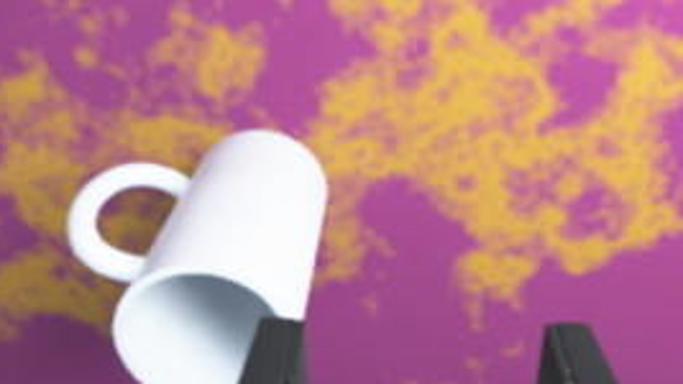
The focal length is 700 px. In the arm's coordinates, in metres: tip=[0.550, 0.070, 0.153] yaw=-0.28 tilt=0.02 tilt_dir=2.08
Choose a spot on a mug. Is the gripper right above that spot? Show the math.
Mug: at (221, 231)
Spot straight below the gripper: (409, 42)
Gap right in the picture ≈ -0.069 m
Gap up in the picture ≈ -0.047 m
Picture right, in the arm's axes = (cos(yaw), sin(yaw)) = (cos(-0.28), sin(-0.28)) = (0.961, -0.276)
Picture up, in the arm's axes = (-sin(yaw), cos(yaw)) = (0.276, 0.961)
Move = gap right × picture right + gap up × picture up = -0.069 × (0.961, -0.276) + (-0.047) × (0.276, 0.961) = (-0.079, -0.026) m
Target = tip + move = (0.550, 0.070) + (-0.079, -0.026) = (0.471, 0.044) m
Length of the move = √((-0.079)² + (-0.026)²) = 0.083 m
Lined up (within 0.02 m)? 0.083 ≥ 0.02, so no
